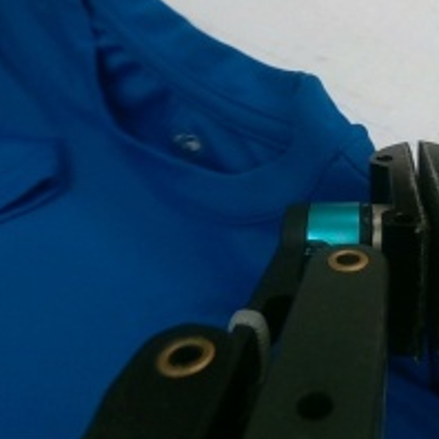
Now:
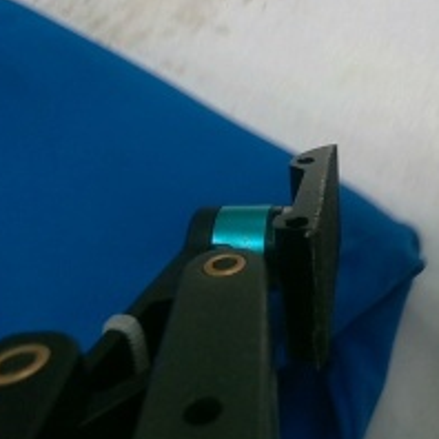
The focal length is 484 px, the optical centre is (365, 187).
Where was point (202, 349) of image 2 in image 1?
on the gripper
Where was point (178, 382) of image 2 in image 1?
on the gripper
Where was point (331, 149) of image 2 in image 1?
on the gripper
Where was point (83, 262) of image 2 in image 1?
out of view
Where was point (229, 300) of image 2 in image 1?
on the gripper
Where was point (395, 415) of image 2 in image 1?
out of view
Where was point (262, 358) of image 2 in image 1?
on the gripper
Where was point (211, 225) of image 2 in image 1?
on the gripper
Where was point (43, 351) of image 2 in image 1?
on the gripper
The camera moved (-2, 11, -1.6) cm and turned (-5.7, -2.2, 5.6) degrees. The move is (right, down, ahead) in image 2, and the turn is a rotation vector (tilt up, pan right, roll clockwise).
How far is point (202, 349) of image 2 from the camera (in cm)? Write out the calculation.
Match in image 1: it moves with the camera, so can't triangulate
Estimated depth ~ 5.4 cm
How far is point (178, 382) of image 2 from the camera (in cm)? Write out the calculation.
Match in image 1: it moves with the camera, so can't triangulate
Estimated depth ~ 5.0 cm
